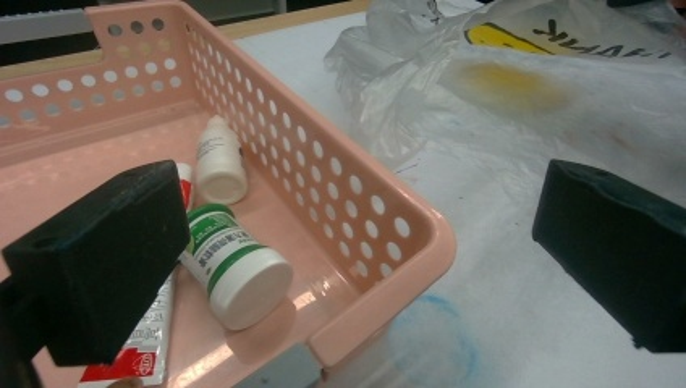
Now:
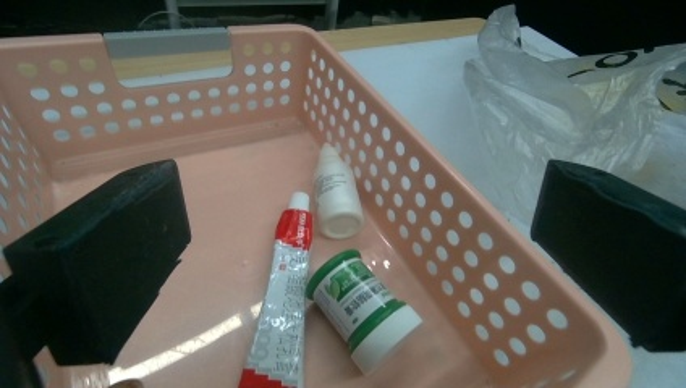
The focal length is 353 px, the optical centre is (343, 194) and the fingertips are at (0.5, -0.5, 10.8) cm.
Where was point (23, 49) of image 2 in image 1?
out of view
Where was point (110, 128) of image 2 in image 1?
out of view
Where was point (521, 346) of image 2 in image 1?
[388, 269]
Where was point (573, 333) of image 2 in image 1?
[415, 237]
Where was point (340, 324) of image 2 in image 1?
[198, 278]
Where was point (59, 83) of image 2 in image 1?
out of view
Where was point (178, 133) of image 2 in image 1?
[60, 127]
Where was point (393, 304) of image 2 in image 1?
[249, 248]
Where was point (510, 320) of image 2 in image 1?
[375, 246]
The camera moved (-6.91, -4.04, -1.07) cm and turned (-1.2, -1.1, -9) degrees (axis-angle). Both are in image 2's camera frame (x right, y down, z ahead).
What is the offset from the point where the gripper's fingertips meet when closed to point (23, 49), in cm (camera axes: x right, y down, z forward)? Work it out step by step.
Match in image 1: out of view, so can't triangulate
Depth ≈ 20.4 cm
Right of the camera ≈ -18.7 cm
Down from the camera ≈ -8.5 cm
Offset = (right, down, depth) - fingertips = (-18.7, -8.5, 20.4) - (0.5, -0.5, 10.8) = (-19.2, -8.0, 9.6) cm
Between the fingers? no
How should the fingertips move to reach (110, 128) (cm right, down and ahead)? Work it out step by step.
Match in image 1: out of view, so can't triangulate
Depth ≈ 25.2 cm
Right of the camera ≈ -16.8 cm
Down from the camera ≈ -4.8 cm
Offset = (right, down, depth) - fingertips = (-16.8, -4.8, 25.2) - (0.5, -0.5, 10.8) = (-17.3, -4.3, 14.4) cm
Between the fingers? no
